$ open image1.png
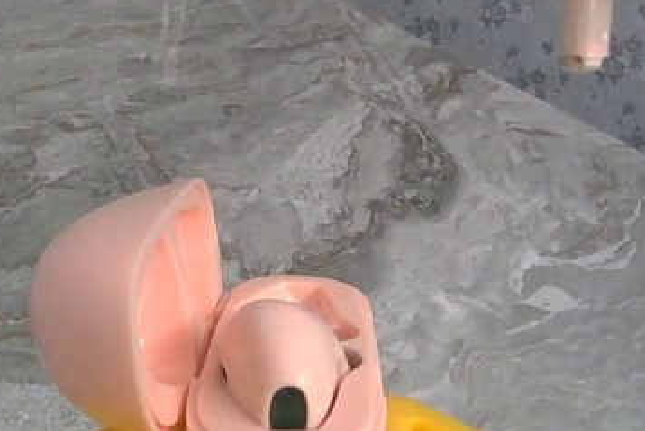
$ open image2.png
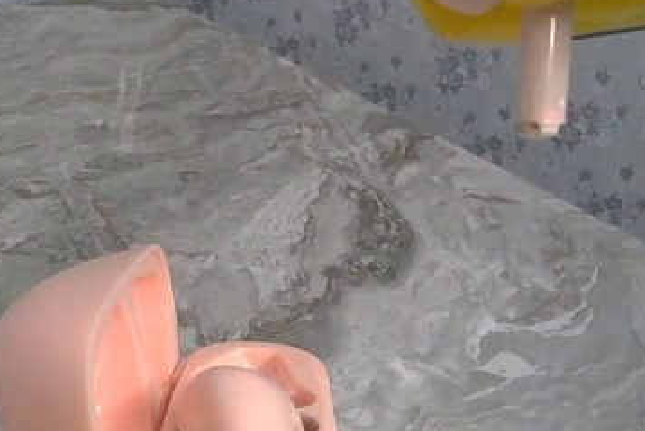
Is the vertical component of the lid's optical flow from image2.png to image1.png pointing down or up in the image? up
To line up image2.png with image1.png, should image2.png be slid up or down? up
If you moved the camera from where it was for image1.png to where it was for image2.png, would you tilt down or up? up
